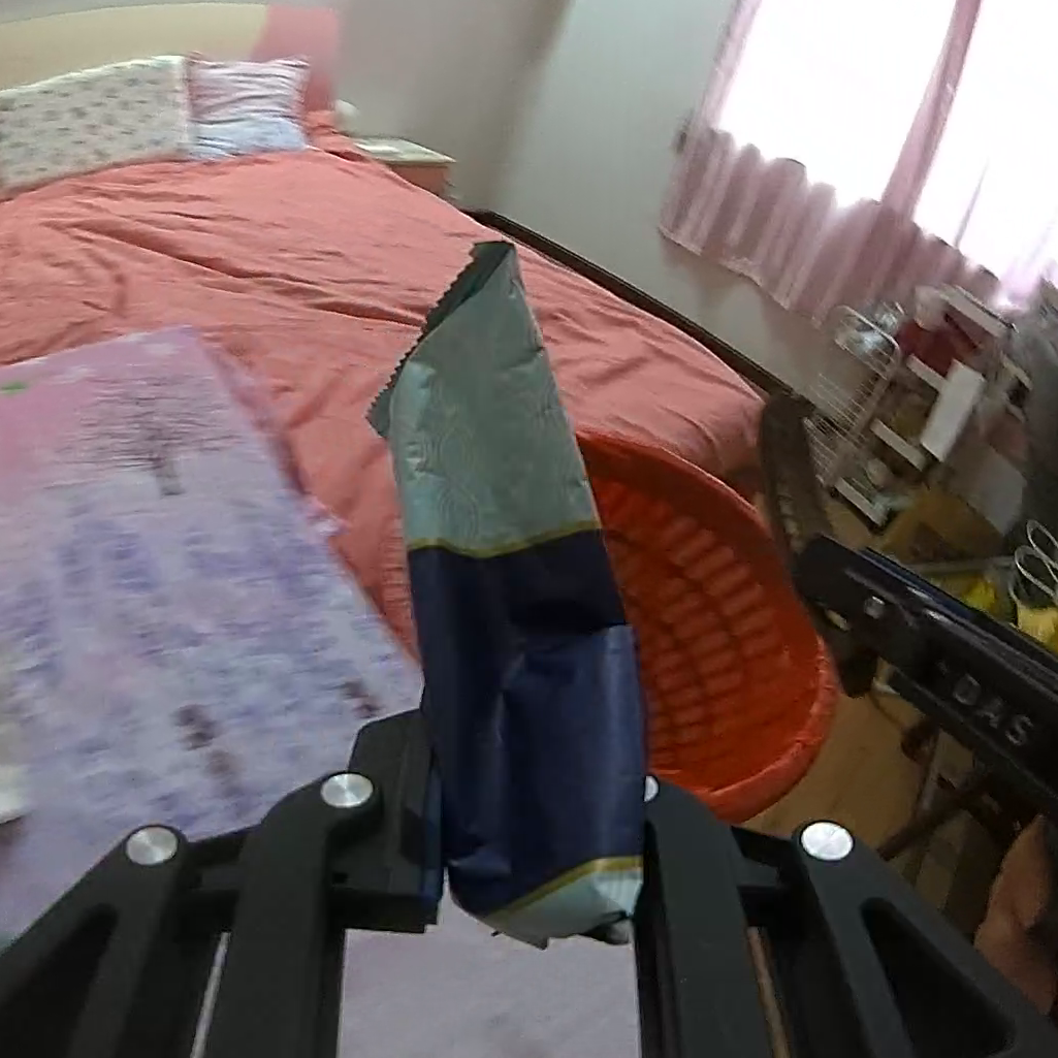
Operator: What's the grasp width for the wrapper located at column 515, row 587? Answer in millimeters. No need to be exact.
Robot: 28 mm
